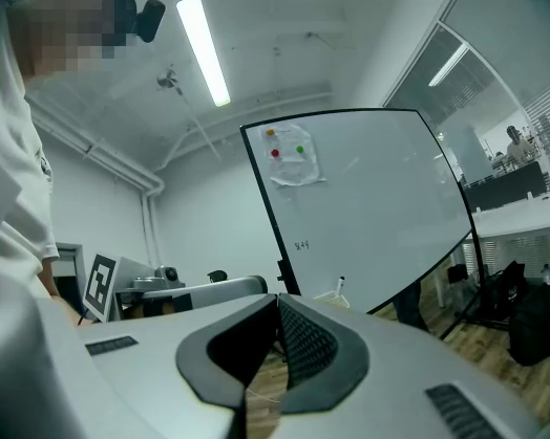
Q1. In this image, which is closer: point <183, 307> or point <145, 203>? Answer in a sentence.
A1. In the comparison between point <183, 307> and point <145, 203>, the closer to the camera is point <183, 307>.

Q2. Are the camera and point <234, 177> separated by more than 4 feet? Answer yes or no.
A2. yes

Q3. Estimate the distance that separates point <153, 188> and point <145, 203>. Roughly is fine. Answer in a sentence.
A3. The vector from point <153, 188> to point <145, 203> has a length of 1 foot.

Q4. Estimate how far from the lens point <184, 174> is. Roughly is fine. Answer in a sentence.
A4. The depth at point <184, 174> is 9 feet.

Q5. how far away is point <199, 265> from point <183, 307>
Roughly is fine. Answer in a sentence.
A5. Point <199, 265> lies at a distance from point <183, 307> of about 8 feet.

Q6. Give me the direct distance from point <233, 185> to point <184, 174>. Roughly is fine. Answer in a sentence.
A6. The distance of point <233, 185> from point <184, 174> is about 3 feet.

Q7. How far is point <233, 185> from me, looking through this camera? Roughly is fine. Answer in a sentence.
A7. The distance from the camera to point <233, 185> comes out to 8 feet.

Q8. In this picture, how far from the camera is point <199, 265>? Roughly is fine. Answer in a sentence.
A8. Point <199, 265> has a depth from the camera of 8 feet.

